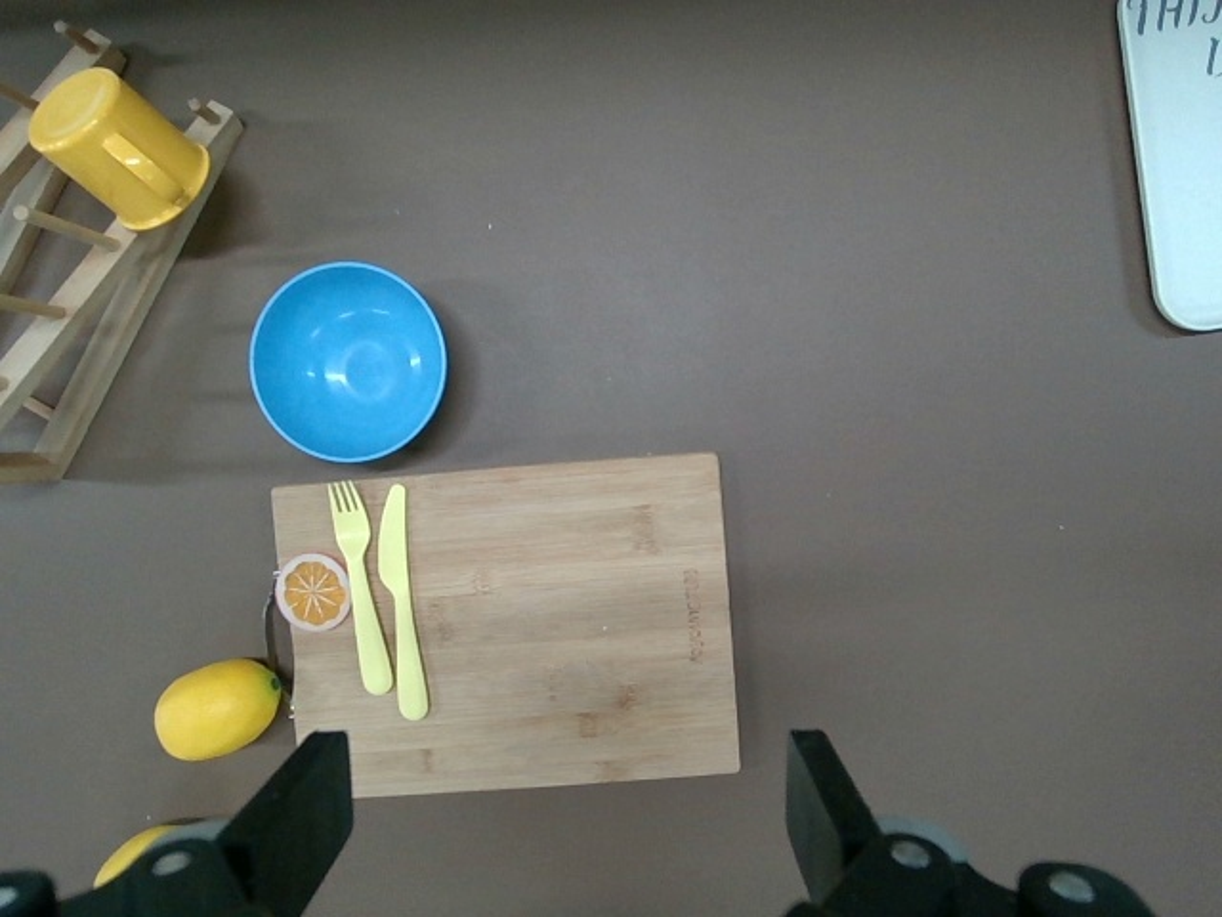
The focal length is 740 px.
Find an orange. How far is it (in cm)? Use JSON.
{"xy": [312, 583], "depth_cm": 54.0}
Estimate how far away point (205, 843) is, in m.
0.11
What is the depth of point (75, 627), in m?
0.56
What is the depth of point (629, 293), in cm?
54.5
